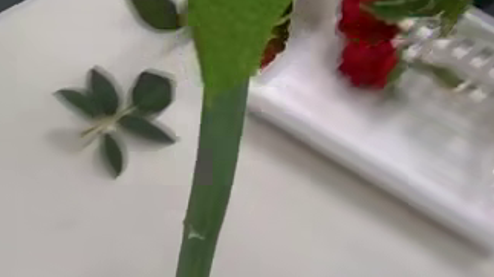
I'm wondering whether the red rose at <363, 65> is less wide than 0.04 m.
Nope
